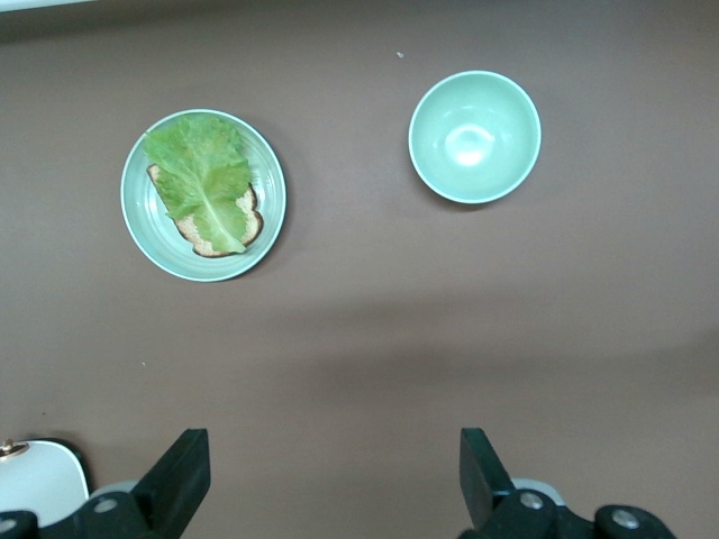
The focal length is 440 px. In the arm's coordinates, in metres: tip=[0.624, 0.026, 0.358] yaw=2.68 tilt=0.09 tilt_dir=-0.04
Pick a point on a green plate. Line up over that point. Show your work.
Green plate: at (271, 230)
Spot straight below the gripper: (379, 288)
Gap right in the image ≈ -0.126 m
Gap up in the image ≈ 0.071 m
Image right, in the arm's axes = (cos(yaw), sin(yaw)) = (cos(2.68), sin(2.68)) = (-0.895, 0.445)
Image up, in the arm's axes = (-sin(yaw), cos(yaw)) = (-0.445, -0.895)
Move = gap right × image right + gap up × image up = -0.126 × (-0.895, 0.445) + 0.071 × (-0.445, -0.895) = (0.081, -0.120) m
Target = tip + move = (0.624, 0.026) + (0.081, -0.120) = (0.705, -0.094) m
Distance to move = √(0.081² + (-0.120)²) = 0.145 m
Lined up before the move (within 0.02 m)? 0.145 ≥ 0.02, so no
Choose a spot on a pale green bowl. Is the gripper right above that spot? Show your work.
Pale green bowl: at (474, 135)
Spot straight below the gripper: (379, 288)
Gap right in the image ≈ 0.110 m
Gap up in the image ≈ 0.173 m
Image right, in the arm's axes = (cos(yaw), sin(yaw)) = (cos(2.68), sin(2.68)) = (-0.895, 0.445)
Image up, in the arm's axes = (-sin(yaw), cos(yaw)) = (-0.445, -0.895)
Move = gap right × image right + gap up × image up = 0.110 × (-0.895, 0.445) + 0.173 × (-0.445, -0.895) = (-0.175, -0.106) m
Target = tip + move = (0.624, 0.026) + (-0.175, -0.106) = (0.449, -0.080) m
Distance to move = √((-0.175)² + (-0.106)²) = 0.205 m
Lined up (within 0.02 m)? 0.205 ≥ 0.02, so no
